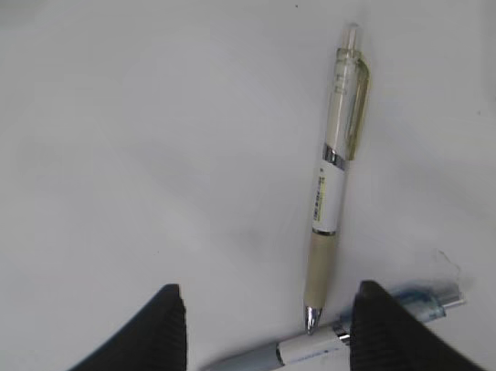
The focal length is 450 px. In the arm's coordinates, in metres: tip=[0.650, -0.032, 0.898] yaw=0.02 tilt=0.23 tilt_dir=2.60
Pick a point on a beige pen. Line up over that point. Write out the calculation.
Beige pen: at (328, 195)
Spot straight below the gripper: (303, 187)
Gap right in the image ~ 0.013 m
Gap up in the image ~ 0.000 m
Image right, in the arm's axes = (cos(yaw), sin(yaw)) = (cos(0.02), sin(0.02)) = (1.000, 0.020)
Image up, in the arm's axes = (-sin(yaw), cos(yaw)) = (-0.020, 1.000)
Move = gap right * image right + gap up * image up = 0.013 * (1.000, 0.020) + 0.000 * (-0.020, 1.000) = (0.013, 0.000) m
Goal = tip + move = (0.650, -0.032) + (0.013, 0.000) = (0.663, -0.032) m
Length of the move = sqrt(0.013**2 + 0.000**2) = 0.013 m
Lined up before the move (within 0.02 m)? 0.013 < 0.02, so yes
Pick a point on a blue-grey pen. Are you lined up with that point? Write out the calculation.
Blue-grey pen: at (278, 350)
Spot straight below the gripper: (303, 187)
Gap right in the image ~ -0.010 m
Gap up in the image ~ -0.086 m
Image right, in the arm's axes = (cos(yaw), sin(yaw)) = (cos(0.02), sin(0.02)) = (1.000, 0.020)
Image up, in the arm's axes = (-sin(yaw), cos(yaw)) = (-0.020, 1.000)
Move = gap right * image right + gap up * image up = -0.010 * (1.000, 0.020) + (-0.086) * (-0.020, 1.000) = (-0.008, -0.086) m
Goal = tip + move = (0.650, -0.032) + (-0.008, -0.086) = (0.642, -0.118) m
Length of the move = sqrt((-0.008)**2 + (-0.086)**2) = 0.086 m
Lined up (within 0.02 m)? 0.086 >= 0.02, so no
